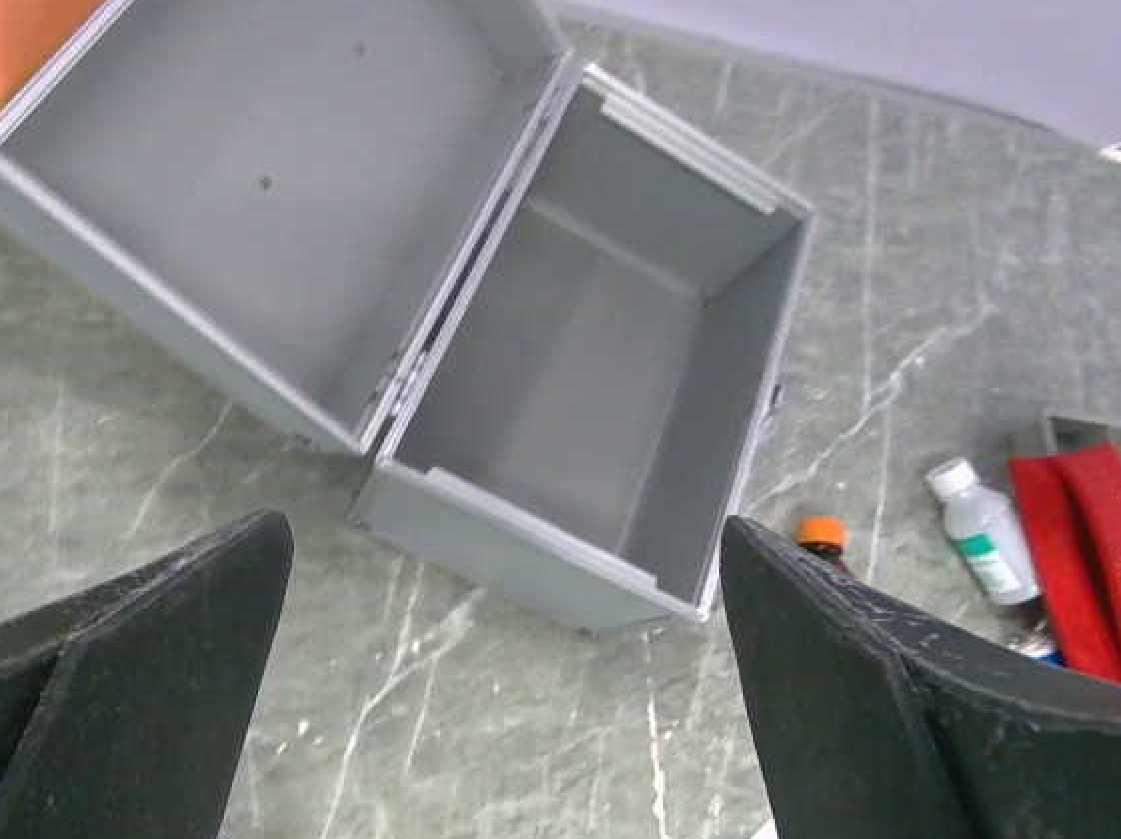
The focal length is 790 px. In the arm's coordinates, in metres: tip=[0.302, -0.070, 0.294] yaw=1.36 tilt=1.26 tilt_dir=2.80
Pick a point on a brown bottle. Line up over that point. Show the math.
Brown bottle: pixel (822, 534)
Spot straight below the gripper: (346, 663)
Gap right in the image ≈ 0.277 m
Gap up in the image ≈ 0.084 m
Image right, in the arm's axes = (cos(yaw), sin(yaw)) = (cos(1.36), sin(1.36)) = (0.209, 0.978)
Image up, in the arm's axes = (-sin(yaw), cos(yaw)) = (-0.978, 0.209)
Move = gap right · image right + gap up · image up = 0.277 · (0.209, 0.978) + 0.084 · (-0.978, 0.209) = (-0.024, 0.288) m
New position = tip + move = (0.302, -0.070) + (-0.024, 0.288) = (0.278, 0.218) m
Length of the move = √((-0.024)² + 0.288²) = 0.289 m
Lined up already (within 0.02 m)? 0.289 ≥ 0.02, so no
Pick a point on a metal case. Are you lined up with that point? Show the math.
Metal case: pixel (346, 176)
Spot straight below the gripper: (346, 663)
Gap right in the image ≈ -0.035 m
Gap up in the image ≈ 0.196 m
Image right, in the arm's axes = (cos(yaw), sin(yaw)) = (cos(1.36), sin(1.36)) = (0.209, 0.978)
Image up, in the arm's axes = (-sin(yaw), cos(yaw)) = (-0.978, 0.209)
Move = gap right · image right + gap up · image up = -0.035 · (0.209, 0.978) + 0.196 · (-0.978, 0.209) = (-0.199, 0.007) m
New position = tip + move = (0.302, -0.070) + (-0.199, 0.007) = (0.103, -0.063) m
Length of the move = √((-0.199)² + 0.007²) = 0.199 m
Lined up (within 0.02 m)? 0.199 ≥ 0.02, so no
